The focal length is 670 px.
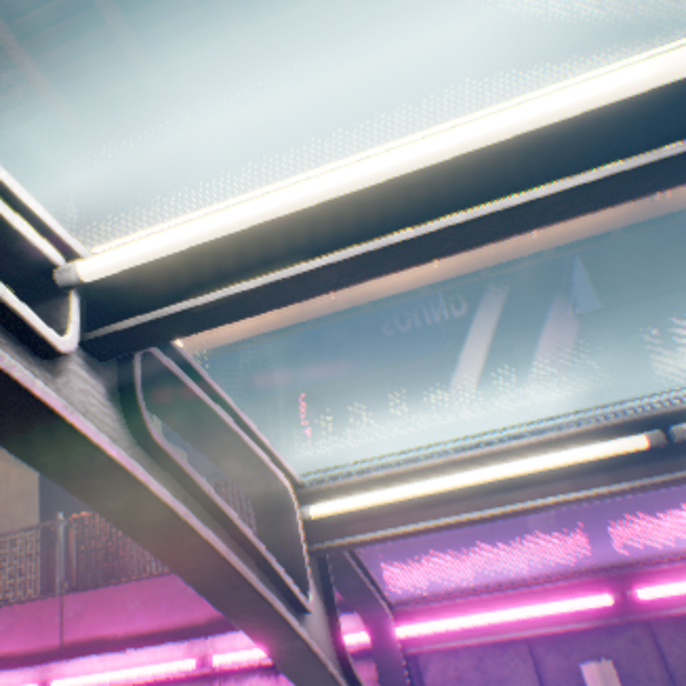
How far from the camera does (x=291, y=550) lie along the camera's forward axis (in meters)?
4.48

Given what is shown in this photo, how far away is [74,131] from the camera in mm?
11744

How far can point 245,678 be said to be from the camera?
8315 mm

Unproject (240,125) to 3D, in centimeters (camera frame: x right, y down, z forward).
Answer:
(-176, -369, 1107)

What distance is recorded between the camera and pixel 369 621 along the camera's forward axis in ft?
23.5

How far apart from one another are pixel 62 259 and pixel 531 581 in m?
7.13

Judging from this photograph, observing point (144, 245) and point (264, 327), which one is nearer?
point (144, 245)

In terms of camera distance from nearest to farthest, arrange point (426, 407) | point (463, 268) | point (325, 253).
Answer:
point (325, 253)
point (463, 268)
point (426, 407)

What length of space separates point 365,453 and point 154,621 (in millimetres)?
3625

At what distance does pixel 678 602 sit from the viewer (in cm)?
703

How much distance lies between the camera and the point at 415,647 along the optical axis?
23.8 feet

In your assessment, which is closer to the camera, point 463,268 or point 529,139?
point 529,139

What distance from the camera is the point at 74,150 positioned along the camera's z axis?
11.6 m

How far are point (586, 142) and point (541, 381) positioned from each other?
95.1ft

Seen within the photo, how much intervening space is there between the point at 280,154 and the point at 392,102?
6.81ft

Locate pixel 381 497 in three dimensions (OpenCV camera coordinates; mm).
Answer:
(211, 998, 4581)

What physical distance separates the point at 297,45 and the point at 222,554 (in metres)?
10.2

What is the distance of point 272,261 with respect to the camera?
7.80ft

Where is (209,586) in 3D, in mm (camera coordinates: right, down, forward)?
(-675, 1188, 3295)

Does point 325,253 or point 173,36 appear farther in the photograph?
point 173,36

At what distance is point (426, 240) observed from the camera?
2.24 metres

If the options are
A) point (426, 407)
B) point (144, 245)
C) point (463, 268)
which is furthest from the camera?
point (426, 407)

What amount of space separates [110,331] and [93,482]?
1.86ft
